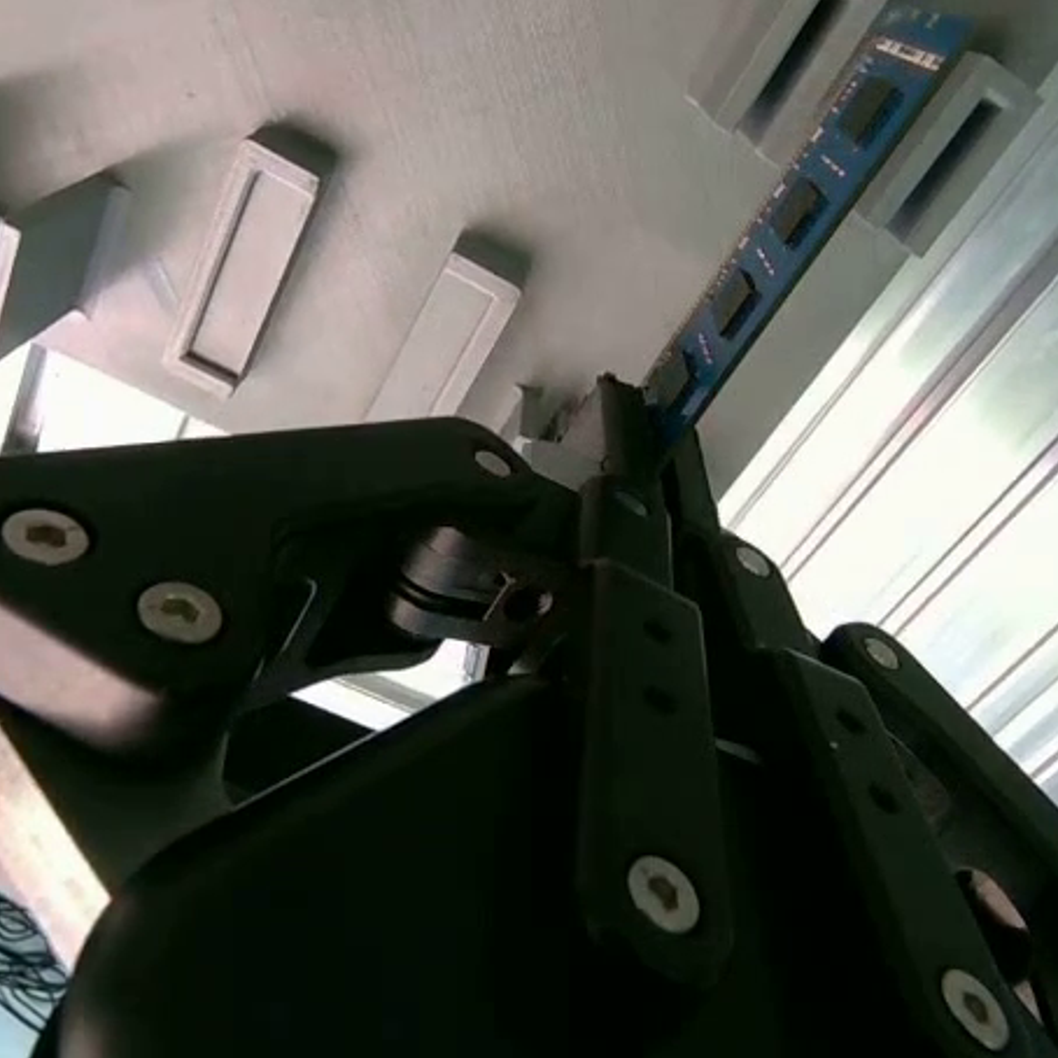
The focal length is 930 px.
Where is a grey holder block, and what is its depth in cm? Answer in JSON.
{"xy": [280, 168], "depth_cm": 18.7}
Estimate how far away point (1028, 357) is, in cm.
22.5
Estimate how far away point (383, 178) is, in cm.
19.8
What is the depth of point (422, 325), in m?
0.21
